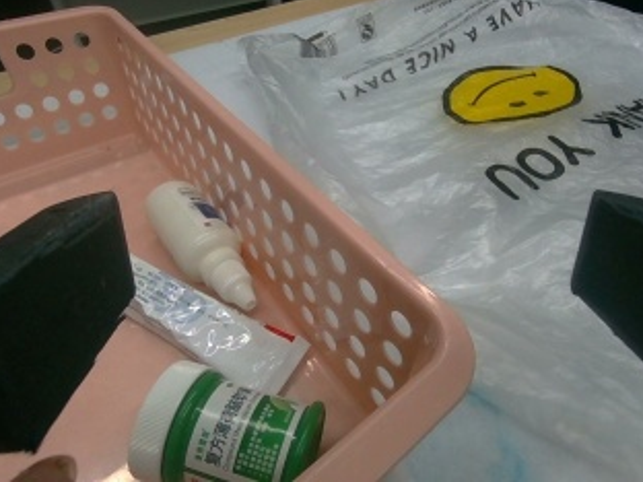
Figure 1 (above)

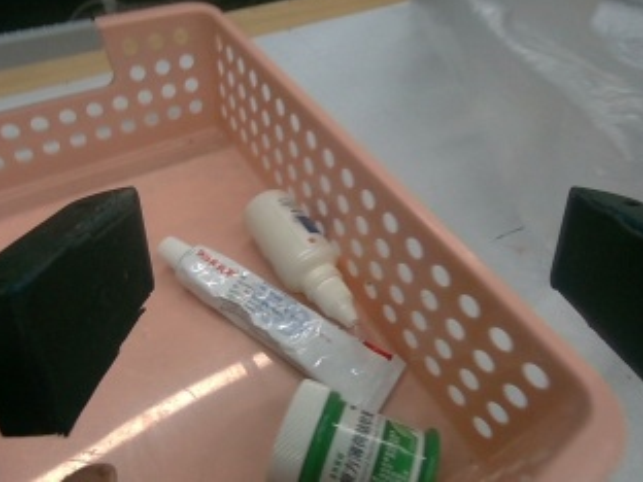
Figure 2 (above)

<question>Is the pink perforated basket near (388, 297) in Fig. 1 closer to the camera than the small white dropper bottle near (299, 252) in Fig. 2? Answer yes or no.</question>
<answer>Yes.</answer>
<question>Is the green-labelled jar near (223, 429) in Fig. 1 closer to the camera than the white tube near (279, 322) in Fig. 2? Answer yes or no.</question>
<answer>Yes.</answer>
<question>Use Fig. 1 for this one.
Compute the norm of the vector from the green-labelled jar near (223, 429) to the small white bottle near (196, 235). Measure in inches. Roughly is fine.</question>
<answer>4 in.</answer>
